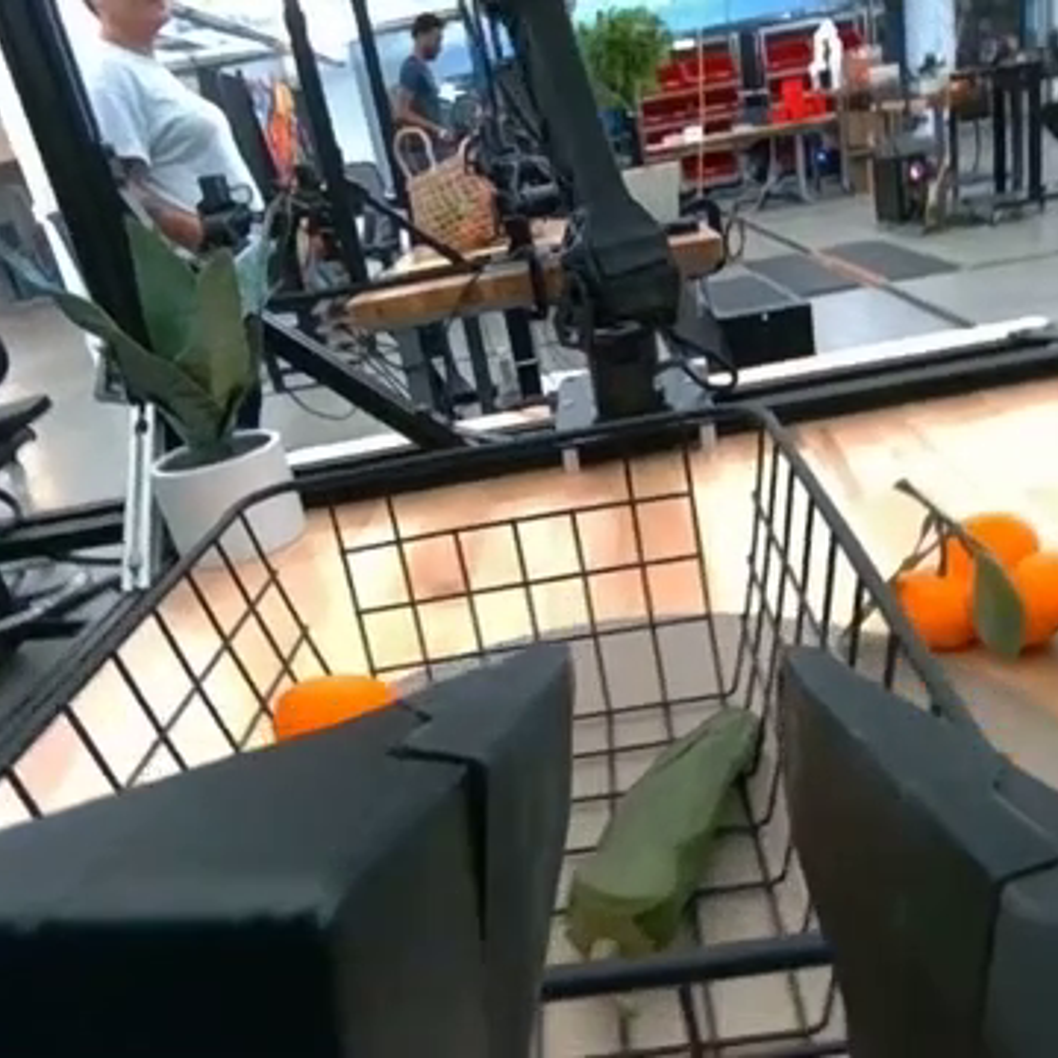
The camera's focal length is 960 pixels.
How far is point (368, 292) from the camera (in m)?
1.697
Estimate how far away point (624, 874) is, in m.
0.305
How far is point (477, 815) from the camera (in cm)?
6.3
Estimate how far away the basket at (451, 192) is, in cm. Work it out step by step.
True size: about 14.9 cm
Opposite edges: (409, 198), (483, 177)
Apparent size = sqrt((483 - 409)^2 + (198 - 177)^2) = 77 px
Distance = focal length * true size / apparent size = 960 * 14.9 / 77 = 185.8 cm
